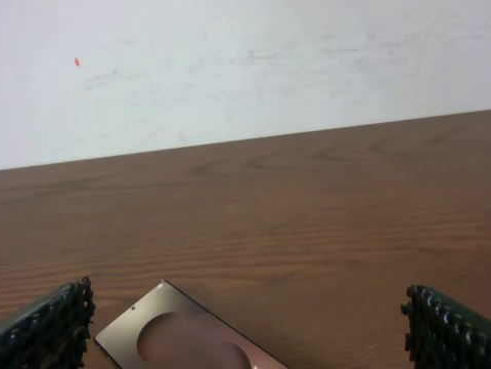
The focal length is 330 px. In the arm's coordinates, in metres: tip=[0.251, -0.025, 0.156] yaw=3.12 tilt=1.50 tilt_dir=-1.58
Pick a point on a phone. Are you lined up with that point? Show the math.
Phone: pixel (167, 334)
Where the gripper would land if lowered vertically: below the image
Offset right in the image: about -0.086 m
Offset up in the image: about 0.107 m
Image right, in the arm's axes = (cos(yaw), sin(yaw)) = (cos(3.12), sin(3.12)) = (-1.000, 0.022)
Image up, in the arm's axes = (-sin(yaw), cos(yaw)) = (-0.022, -1.000)
Move = offset right * image right + offset up * image up = -0.086 * (-1.000, 0.022) + 0.107 * (-0.022, -1.000) = (0.084, -0.109) m
Target = tip + move = (0.251, -0.025) + (0.084, -0.109) = (0.335, -0.134) m
Length of the move = sqrt(0.084^2 + (-0.109)^2) = 0.138 m
Lined up (within 0.02 m)? 0.138 >= 0.02, so no
